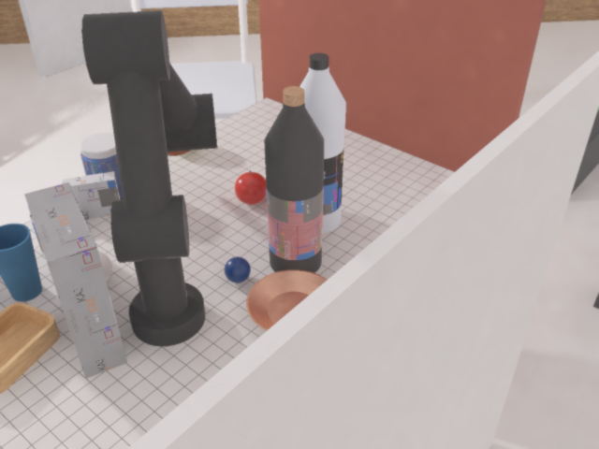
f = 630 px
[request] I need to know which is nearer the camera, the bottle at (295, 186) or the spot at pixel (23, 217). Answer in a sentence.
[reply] The nearer to the camera, of the bottle at (295, 186) and the spot at pixel (23, 217), is the bottle at (295, 186).
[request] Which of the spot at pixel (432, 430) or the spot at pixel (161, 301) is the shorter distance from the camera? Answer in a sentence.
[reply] Of the spot at pixel (432, 430) and the spot at pixel (161, 301), the shallower in depth is the spot at pixel (161, 301).
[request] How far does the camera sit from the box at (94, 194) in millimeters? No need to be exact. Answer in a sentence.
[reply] From the look of it, the box at (94, 194) is 1128 mm from the camera.
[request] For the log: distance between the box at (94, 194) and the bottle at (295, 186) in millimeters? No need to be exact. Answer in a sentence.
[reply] The distance separating the box at (94, 194) and the bottle at (295, 186) is roughly 417 mm.
